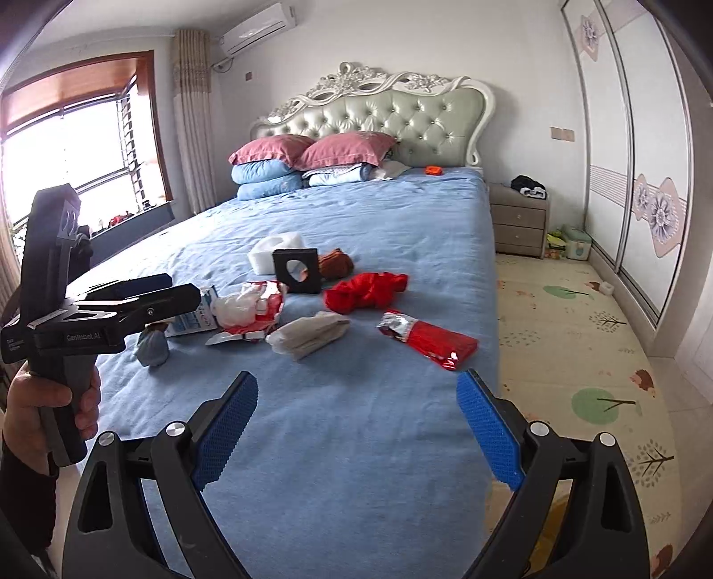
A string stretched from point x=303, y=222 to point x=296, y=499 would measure 75.3cm.
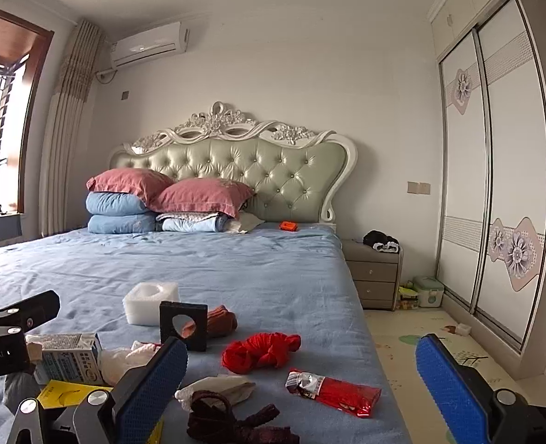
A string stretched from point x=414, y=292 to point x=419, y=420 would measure 126.7cm.
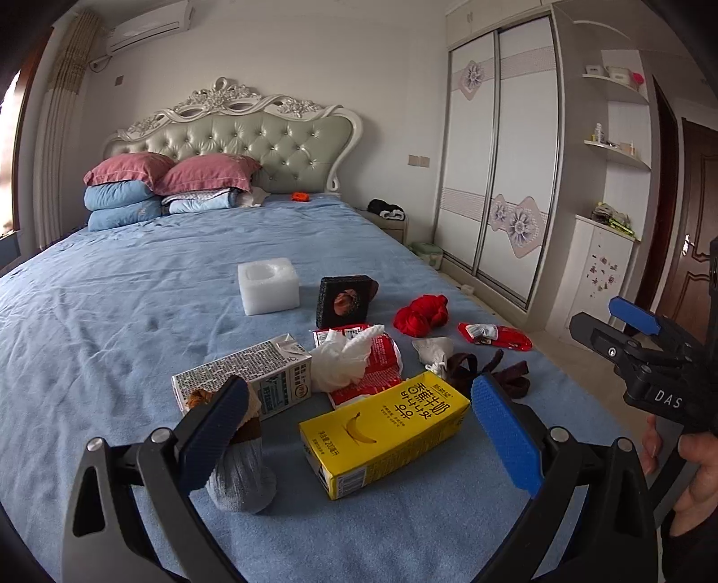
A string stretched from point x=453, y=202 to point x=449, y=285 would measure 175.3cm.
